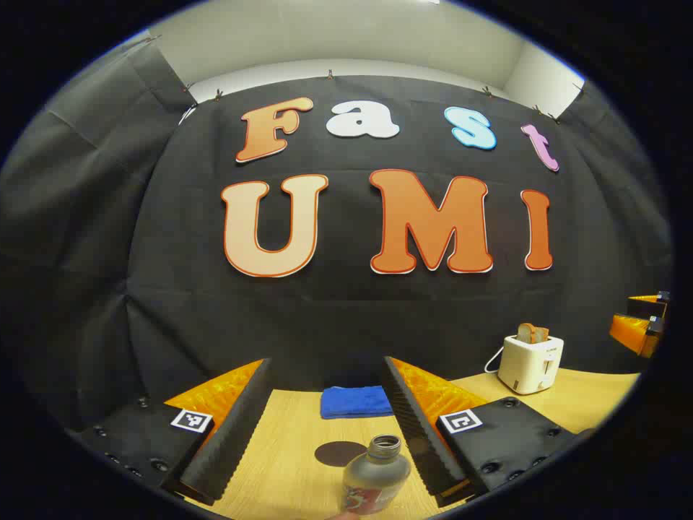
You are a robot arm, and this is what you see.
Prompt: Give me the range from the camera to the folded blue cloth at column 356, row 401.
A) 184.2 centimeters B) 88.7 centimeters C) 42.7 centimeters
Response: C)

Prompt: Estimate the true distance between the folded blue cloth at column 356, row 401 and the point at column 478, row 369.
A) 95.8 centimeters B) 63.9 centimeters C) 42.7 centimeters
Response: C)

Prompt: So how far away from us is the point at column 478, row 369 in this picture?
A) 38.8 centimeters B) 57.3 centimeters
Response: B)

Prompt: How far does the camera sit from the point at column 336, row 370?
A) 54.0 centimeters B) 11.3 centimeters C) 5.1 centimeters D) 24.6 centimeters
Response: A)

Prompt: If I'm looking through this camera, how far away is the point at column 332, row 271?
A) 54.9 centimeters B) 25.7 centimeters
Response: A)

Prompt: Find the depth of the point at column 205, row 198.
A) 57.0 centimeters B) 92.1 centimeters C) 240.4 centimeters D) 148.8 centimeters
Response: A)

